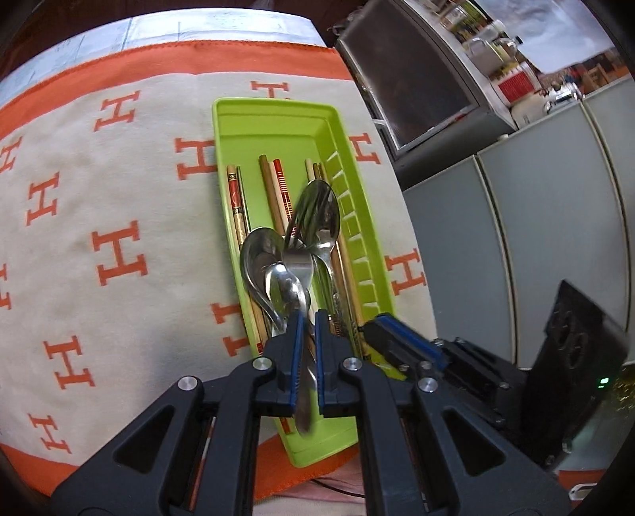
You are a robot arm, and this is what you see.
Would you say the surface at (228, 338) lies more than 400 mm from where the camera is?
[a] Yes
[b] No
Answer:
[b] No
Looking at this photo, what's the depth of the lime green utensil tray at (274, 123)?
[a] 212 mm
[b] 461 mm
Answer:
[a] 212 mm
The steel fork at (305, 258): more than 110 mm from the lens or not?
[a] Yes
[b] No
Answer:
[a] Yes
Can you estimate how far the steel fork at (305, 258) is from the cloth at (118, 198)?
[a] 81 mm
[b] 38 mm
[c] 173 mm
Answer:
[c] 173 mm
